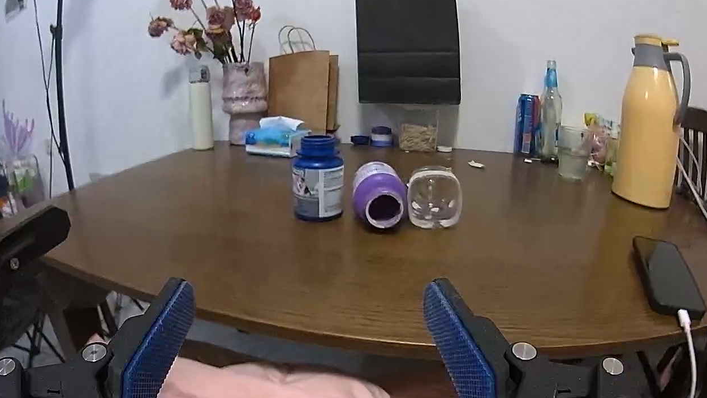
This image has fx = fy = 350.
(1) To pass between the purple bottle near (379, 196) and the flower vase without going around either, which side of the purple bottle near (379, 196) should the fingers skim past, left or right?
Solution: Left.
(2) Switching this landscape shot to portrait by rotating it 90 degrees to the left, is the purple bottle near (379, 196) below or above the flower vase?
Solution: Above.
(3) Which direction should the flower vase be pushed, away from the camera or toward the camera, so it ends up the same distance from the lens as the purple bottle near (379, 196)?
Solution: Toward the camera.
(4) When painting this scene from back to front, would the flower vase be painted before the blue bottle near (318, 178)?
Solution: Yes.
